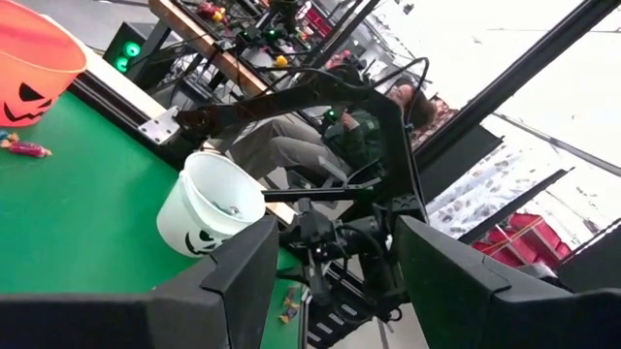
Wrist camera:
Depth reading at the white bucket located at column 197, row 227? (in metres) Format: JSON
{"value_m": 0.446}
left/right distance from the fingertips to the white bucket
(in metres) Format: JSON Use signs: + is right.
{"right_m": -0.175}
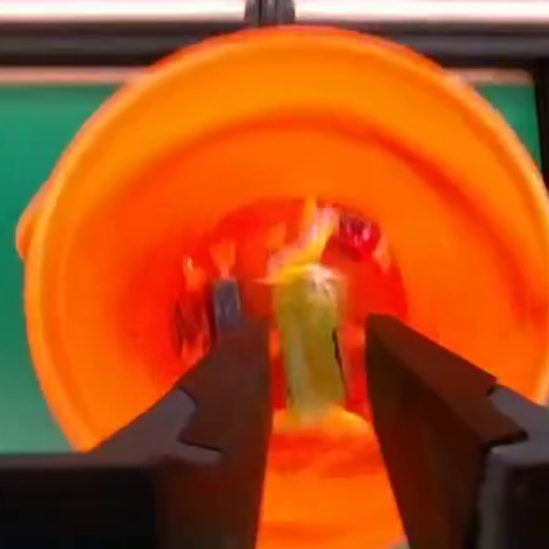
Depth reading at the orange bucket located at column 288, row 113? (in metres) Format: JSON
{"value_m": 0.184}
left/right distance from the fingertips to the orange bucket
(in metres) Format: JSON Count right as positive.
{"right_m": -0.006}
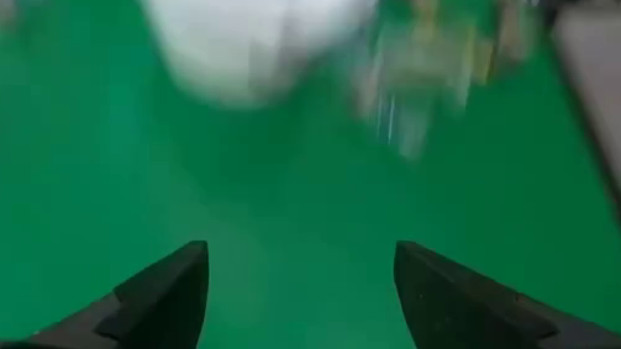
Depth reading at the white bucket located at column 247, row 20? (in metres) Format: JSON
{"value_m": 0.185}
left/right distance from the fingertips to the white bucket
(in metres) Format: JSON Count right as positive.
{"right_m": -0.021}
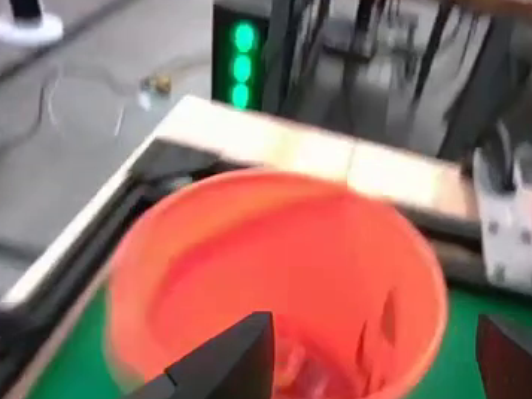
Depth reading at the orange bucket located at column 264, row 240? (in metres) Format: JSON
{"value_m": 0.290}
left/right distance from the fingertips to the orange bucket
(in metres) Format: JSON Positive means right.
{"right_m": -0.055}
